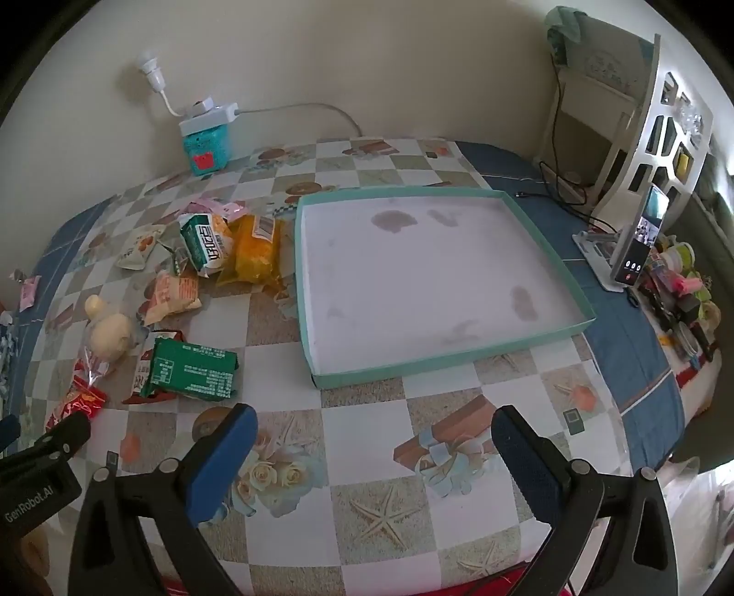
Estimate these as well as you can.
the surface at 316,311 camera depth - 25 cm.
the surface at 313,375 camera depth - 19 cm.
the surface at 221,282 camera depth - 23 cm.
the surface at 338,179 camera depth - 39 cm.
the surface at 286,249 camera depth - 30 cm.
